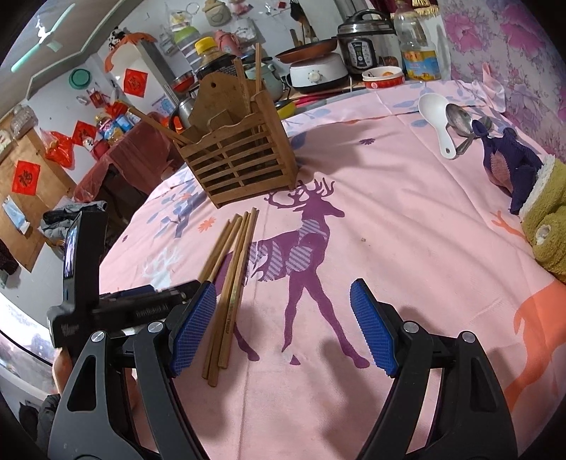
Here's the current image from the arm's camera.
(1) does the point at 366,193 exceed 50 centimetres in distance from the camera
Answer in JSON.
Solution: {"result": false}
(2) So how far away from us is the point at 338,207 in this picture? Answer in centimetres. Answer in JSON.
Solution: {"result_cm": 23.0}
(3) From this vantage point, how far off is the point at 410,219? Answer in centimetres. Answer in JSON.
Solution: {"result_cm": 17.6}
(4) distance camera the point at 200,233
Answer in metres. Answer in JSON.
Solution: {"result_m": 0.312}
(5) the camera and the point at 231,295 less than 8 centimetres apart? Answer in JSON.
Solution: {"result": false}
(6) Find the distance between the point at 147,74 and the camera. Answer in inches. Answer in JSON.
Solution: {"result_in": 61.2}
